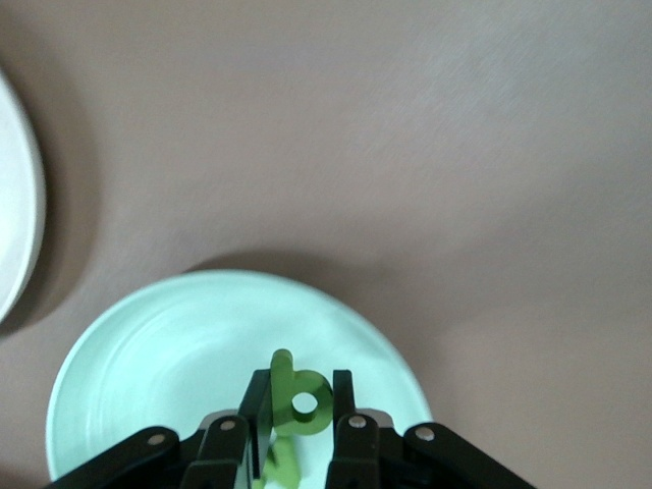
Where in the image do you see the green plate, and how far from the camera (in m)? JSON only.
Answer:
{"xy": [153, 346], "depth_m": 0.216}

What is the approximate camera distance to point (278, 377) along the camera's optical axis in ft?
0.45

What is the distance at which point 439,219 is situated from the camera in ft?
0.66

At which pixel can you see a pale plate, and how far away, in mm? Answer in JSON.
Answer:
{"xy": [15, 205], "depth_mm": 211}

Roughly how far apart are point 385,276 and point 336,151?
6.9 centimetres

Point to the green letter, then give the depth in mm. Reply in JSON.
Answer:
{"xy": [280, 367], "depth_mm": 137}

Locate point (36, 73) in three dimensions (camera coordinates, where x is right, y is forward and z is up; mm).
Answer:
(-152, 204, 90)

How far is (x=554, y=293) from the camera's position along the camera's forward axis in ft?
0.66

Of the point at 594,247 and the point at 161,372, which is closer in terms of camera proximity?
the point at 594,247

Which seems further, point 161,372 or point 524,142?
point 161,372

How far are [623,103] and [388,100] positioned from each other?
4.38 inches

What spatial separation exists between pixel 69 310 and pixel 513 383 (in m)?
0.25

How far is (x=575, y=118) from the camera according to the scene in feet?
0.62

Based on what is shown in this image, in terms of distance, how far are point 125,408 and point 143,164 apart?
139 mm

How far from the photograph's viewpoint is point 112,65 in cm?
20.0

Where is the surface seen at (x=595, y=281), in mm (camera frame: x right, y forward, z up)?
(137, 200, -18)

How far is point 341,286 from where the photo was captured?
0.21 meters

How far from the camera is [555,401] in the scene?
211mm

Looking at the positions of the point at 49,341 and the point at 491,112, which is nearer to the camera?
the point at 491,112

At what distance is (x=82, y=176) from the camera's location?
211mm
